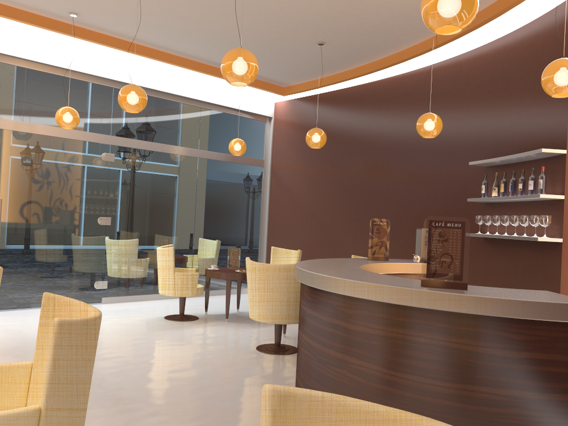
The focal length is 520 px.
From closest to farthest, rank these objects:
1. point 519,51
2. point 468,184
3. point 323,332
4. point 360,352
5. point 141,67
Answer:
point 360,352 → point 323,332 → point 519,51 → point 468,184 → point 141,67

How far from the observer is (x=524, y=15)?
19.0ft

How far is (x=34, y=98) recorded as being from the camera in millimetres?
7294

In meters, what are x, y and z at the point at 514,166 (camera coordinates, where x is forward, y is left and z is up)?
(5.88, -2.63, 0.53)

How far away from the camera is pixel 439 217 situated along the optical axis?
3.00m

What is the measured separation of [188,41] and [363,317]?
5741 mm

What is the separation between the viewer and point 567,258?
5021mm

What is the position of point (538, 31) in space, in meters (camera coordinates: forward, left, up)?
(5.61, -2.76, 1.98)

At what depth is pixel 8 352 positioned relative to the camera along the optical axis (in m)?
5.11

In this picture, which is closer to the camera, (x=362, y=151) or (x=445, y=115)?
(x=445, y=115)

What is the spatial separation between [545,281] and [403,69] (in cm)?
405

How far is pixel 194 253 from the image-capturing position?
9193 millimetres

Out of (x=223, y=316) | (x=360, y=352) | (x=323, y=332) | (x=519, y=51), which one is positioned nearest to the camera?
(x=360, y=352)

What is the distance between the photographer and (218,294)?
955 centimetres

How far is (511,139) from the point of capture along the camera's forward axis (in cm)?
596

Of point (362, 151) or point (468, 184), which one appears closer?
point (468, 184)

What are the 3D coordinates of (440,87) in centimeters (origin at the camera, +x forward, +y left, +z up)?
(723, -219, 176)

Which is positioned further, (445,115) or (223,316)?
(223,316)

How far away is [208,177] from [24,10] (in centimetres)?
388

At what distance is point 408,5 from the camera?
5.95 metres

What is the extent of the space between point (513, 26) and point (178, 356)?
535 centimetres

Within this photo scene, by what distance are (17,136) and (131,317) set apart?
2.98m

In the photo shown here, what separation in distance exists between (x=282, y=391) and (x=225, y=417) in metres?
2.66
